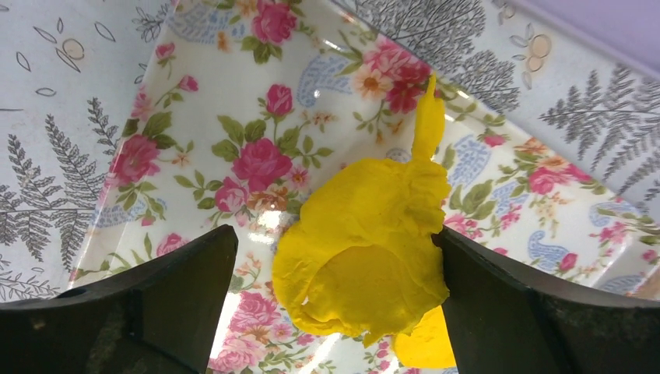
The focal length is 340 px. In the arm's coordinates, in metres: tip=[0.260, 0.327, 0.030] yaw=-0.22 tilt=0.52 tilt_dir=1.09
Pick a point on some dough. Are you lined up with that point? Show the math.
Dough: pixel (366, 257)
Where the gripper would land: (331, 232)
Offset right in the image ≈ 0.011 m
Offset up in the image ≈ 0.000 m
Image right, in the arm's axes = (cos(yaw), sin(yaw)) = (cos(-0.22), sin(-0.22)) = (0.976, -0.218)
Image up, in the arm's axes = (-sin(yaw), cos(yaw)) = (0.218, 0.976)
Move = offset right × image right + offset up × image up = 0.011 × (0.976, -0.218) + 0.000 × (0.218, 0.976) = (0.011, -0.002) m
Goal = tip + move = (0.260, 0.327) + (0.011, -0.002) = (0.271, 0.325) m
Length of the move = √(0.011² + (-0.002)²) = 0.011 m
Lined up (within 0.02 m)? 0.011 < 0.02, so yes
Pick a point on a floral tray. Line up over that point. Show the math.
Floral tray: pixel (233, 93)
Where the gripper would land: (331, 232)
Offset right in the image ≈ -0.039 m
Offset up in the image ≈ 0.058 m
Image right, in the arm's axes = (cos(yaw), sin(yaw)) = (cos(-0.22), sin(-0.22)) = (0.976, -0.218)
Image up, in the arm's axes = (-sin(yaw), cos(yaw)) = (0.218, 0.976)
Move = offset right × image right + offset up × image up = -0.039 × (0.976, -0.218) + 0.058 × (0.218, 0.976) = (-0.025, 0.065) m
Goal = tip + move = (0.260, 0.327) + (-0.025, 0.065) = (0.235, 0.392) m
Length of the move = √((-0.025)² + 0.065²) = 0.070 m
Lined up already (within 0.02 m)? 0.070 ≥ 0.02, so no
